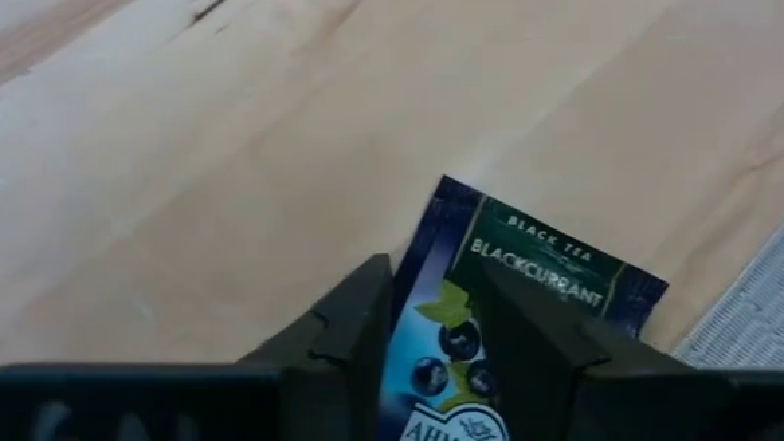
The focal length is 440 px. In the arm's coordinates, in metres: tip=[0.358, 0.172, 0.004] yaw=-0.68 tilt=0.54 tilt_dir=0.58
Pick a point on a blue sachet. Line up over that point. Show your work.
Blue sachet: at (430, 341)
Going straight down, the gripper lands at: (439, 279)
Error right in the image ≈ -0.004 m
Error up in the image ≈ -0.015 m
Image right, in the arm's axes = (cos(yaw), sin(yaw)) = (cos(-0.68), sin(-0.68)) = (0.778, -0.629)
Image up, in the arm's axes = (-sin(yaw), cos(yaw)) = (0.629, 0.778)
Move = error right × image right + error up × image up = -0.004 × (0.778, -0.629) + (-0.015) × (0.629, 0.778) = (-0.013, -0.009) m
Target = tip + move = (0.358, 0.172) + (-0.013, -0.009) = (0.345, 0.163) m
Distance to move = √((-0.013)² + (-0.009)²) = 0.016 m
Lined up to begin with (within 0.02 m)? 0.016 < 0.02, so yes
